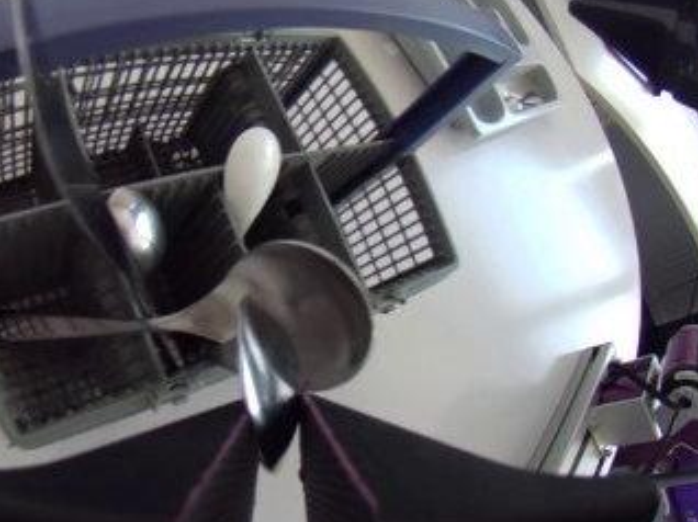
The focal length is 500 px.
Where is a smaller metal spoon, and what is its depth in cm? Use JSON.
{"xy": [134, 227], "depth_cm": 17.8}
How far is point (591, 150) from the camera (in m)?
0.669
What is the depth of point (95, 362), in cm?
24.1
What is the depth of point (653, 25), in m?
0.203
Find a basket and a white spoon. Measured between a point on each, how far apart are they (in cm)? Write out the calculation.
Basket: pixel (69, 389), depth ≈ 24.1 cm
White spoon: pixel (251, 163), depth ≈ 19.2 cm
Difference across the image ≈ 14.4 cm
Depth difference = 24.1 − 19.2 = 4.9 cm
Total distance = √(difference across the image² + depth difference²) = √(14.4² + 4.9²) = 15.2 cm
